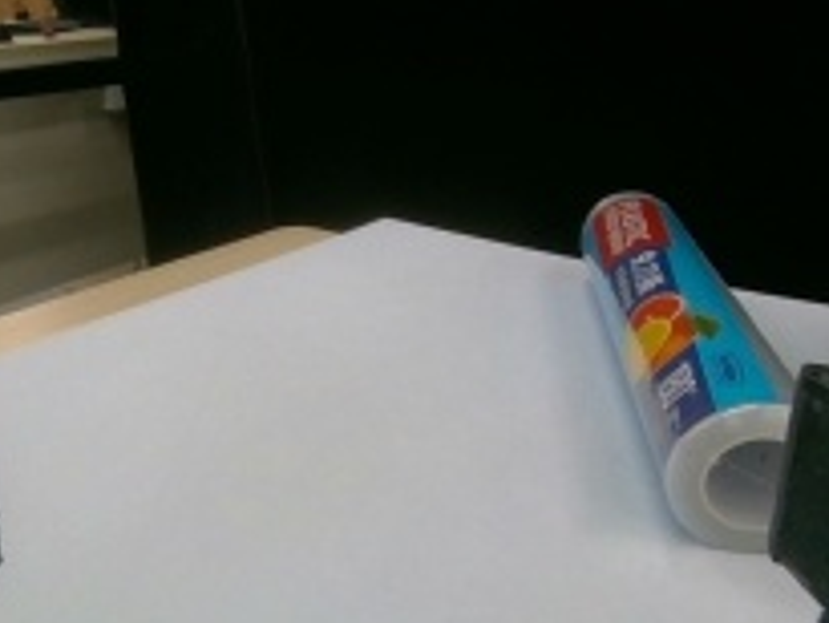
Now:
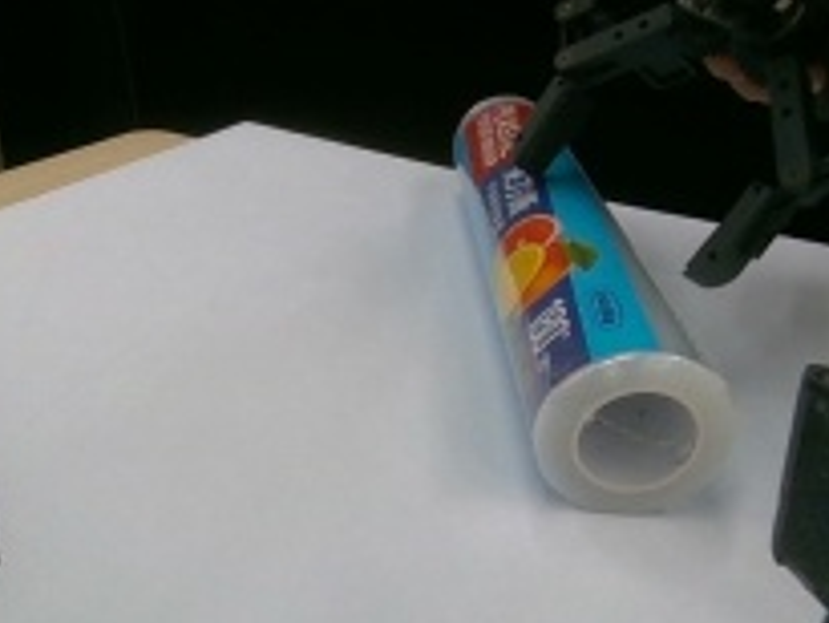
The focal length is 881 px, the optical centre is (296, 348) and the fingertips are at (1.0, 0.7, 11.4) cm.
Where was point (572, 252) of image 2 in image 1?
[697, 324]
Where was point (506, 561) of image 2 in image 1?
[633, 591]
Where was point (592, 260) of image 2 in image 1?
[715, 330]
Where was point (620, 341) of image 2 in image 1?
[742, 395]
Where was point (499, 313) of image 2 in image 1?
[629, 378]
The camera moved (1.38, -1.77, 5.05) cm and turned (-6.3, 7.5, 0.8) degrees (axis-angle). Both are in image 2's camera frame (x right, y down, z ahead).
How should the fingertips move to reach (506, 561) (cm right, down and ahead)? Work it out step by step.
In image 1: (633, 591)
Lens distortion: small
Without the rotation = (633, 591) rotated by (6.3, -7.5, -0.8) degrees = (503, 478)
Shift in y = 478 - 561 = -83 px
Pixels from centre = 478 - 348 = 130 px
Depth = (focal length × move down - pixels from centre × move ahead) / shift = (881 × (-1.77) - 130 × 5.05) / (-83) = (-1559.37 - 656.5) / (-83) = -2215.87 / (-83) = 26.7 cm
Right of the camera = (x - centre x) × depth / focal length = (506 - 296) × 26.7 / 881 = 6.4 cm
Down from the camera = (y - centre y) × depth / focal length = (561 - 348) × 26.7 / 881 = 6.5 cm
Offset = (right, down, depth) - fingertips = (6.4, 6.5, 26.7) - (1.0, 0.7, 11.4) = (5.4, 5.8, 15.3) cm
Between the fingers? no
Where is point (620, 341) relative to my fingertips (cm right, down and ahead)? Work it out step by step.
In image 1: (742, 395)
Lens distortion: small
Without the rotation = (742, 395) rotated by (6.3, -7.5, -0.8) degrees = (605, 293)
Shift in y = 293 - 341 = -48 px
Pixels from centre = 293 - 348 = -55 px
Depth = (focal length × move down - pixels from centre × move ahead) / shift = (881 × (-1.77) - (-55) × 5.05) / (-48) = (-1559.37 - (-277.75)) / (-48) = -1281.62 / (-48) = 26.7 cm
Right of the camera = (x - centre x) × depth / focal length = (620 - 296) × 26.7 / 881 = 9.8 cm
Down from the camera = (y - centre y) × depth / focal length = (341 - 348) × 26.7 / 881 = -0.2 cm
Offset = (right, down, depth) - fingertips = (9.8, -0.2, 26.7) - (1.0, 0.7, 11.4) = (8.8, -0.9, 15.3) cm
Between the fingers? no
